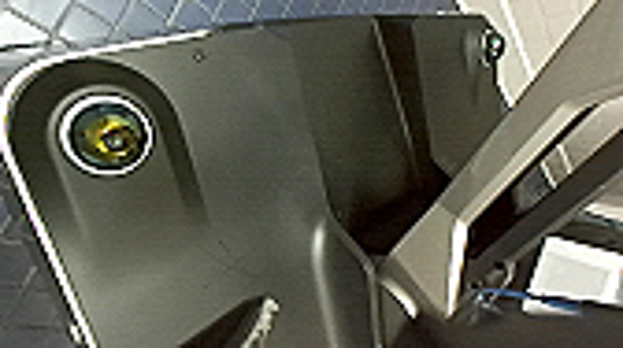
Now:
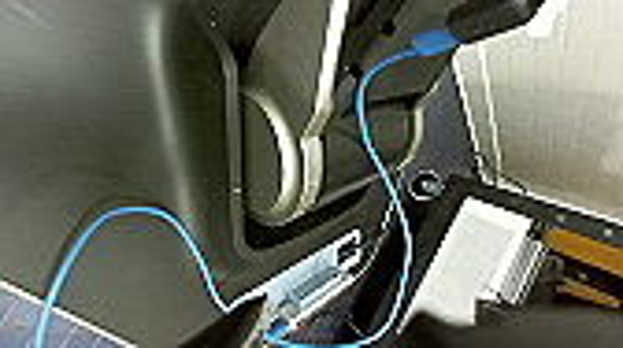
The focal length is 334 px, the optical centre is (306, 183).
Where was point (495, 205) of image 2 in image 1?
[577, 242]
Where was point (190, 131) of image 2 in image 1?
[341, 310]
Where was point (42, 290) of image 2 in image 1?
out of view
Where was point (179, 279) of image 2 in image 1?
out of view
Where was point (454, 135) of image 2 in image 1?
hidden
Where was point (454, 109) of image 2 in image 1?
hidden
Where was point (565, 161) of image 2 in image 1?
out of view
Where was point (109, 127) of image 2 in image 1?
[294, 325]
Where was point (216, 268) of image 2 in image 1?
out of view
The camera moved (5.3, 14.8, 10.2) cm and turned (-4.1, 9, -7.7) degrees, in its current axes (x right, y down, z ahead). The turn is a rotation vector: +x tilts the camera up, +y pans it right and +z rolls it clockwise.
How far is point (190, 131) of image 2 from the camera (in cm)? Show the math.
Same point in image 1: (341, 310)
Lens distortion: small
Corrected for the turn = (341, 310) rotated by (4.1, -9, 7.7) degrees = (273, 283)
Shift in y = 283 - 131 = 152 px
Pixels from centre = 283 - 183 = 100 px
Depth = (focal length * move down - pixels from centre * move ahead) / shift = (334 * 14.8 - 100 * 10.2) / 152 = (4943.2 - 1020) / 152 = 3923.2 / 152 = 25.8 cm
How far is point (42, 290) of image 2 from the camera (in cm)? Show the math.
Same point in image 1: out of view, so can't triangulate
Estimated depth ~ 21.3 cm
